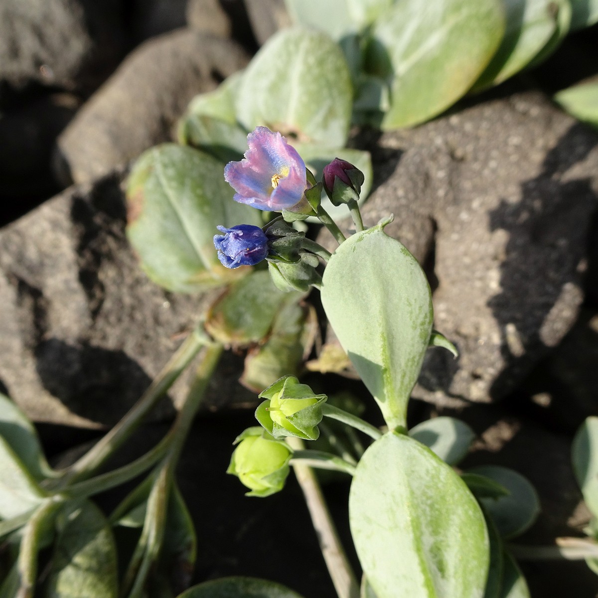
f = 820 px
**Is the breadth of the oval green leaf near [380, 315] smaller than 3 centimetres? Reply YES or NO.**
YES.

